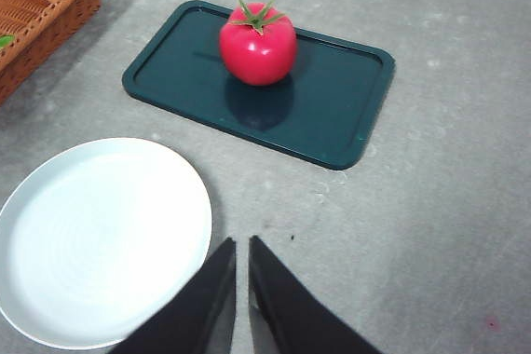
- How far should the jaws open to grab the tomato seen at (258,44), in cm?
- 7.6 centimeters
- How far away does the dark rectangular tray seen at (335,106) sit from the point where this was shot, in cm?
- 42.8 centimeters
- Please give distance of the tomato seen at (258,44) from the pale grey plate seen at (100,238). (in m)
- 0.226 meters
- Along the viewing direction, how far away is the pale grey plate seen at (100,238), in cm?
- 36.2 centimeters
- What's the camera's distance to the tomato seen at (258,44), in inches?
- 15.6 inches
